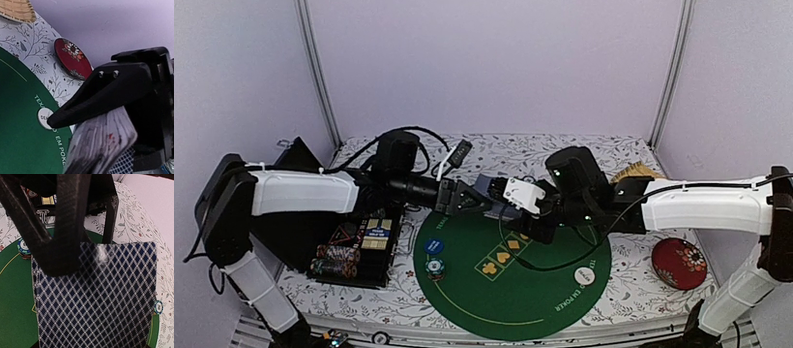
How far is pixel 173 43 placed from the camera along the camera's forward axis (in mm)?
652

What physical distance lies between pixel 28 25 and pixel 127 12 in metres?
0.339

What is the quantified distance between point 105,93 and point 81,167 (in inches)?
2.24

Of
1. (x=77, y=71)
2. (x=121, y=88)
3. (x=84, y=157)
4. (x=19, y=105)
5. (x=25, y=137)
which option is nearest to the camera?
(x=84, y=157)

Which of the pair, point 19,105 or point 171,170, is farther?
point 171,170

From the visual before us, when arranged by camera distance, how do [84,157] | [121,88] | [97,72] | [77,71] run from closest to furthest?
[84,157]
[121,88]
[97,72]
[77,71]

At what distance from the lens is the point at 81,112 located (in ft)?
0.416

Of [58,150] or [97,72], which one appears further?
[58,150]

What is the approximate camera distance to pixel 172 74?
0.468ft

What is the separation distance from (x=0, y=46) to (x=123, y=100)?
1.134 feet

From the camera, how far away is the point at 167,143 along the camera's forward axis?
143mm

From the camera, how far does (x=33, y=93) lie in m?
0.381

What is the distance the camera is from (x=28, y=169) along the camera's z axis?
277 millimetres

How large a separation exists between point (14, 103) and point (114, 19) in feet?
1.546

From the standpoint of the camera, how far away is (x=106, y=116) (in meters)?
0.120

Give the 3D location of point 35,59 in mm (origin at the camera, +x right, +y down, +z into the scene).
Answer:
(-126, -69, 453)

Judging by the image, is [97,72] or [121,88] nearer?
[121,88]

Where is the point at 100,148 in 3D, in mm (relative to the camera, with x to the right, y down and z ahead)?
(7, 28, 86)

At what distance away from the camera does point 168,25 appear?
62.1cm

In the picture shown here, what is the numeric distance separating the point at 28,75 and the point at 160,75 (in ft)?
1.041

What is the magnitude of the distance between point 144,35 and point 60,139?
0.487 m

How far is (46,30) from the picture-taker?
581 millimetres

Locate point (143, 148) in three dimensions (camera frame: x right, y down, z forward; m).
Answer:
(0.048, 0.050, 0.150)
